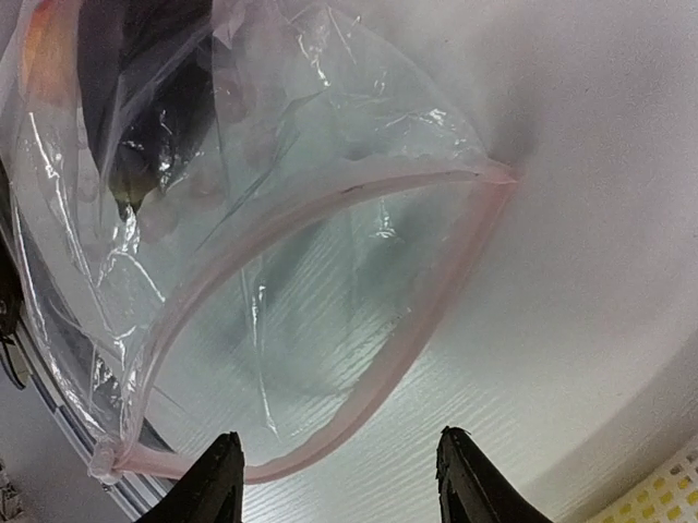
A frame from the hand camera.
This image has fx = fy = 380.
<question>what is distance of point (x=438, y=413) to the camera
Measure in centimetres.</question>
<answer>17 cm</answer>
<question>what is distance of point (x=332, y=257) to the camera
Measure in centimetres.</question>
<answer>17 cm</answer>
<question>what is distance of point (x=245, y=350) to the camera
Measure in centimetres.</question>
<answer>20 cm</answer>
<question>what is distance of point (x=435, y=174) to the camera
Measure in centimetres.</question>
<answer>15 cm</answer>
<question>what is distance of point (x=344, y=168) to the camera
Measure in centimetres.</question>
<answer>17 cm</answer>
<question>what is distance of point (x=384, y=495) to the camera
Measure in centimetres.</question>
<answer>18 cm</answer>
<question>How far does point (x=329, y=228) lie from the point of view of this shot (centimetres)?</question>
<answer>17 cm</answer>
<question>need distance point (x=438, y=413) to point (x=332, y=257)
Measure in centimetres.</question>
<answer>9 cm</answer>
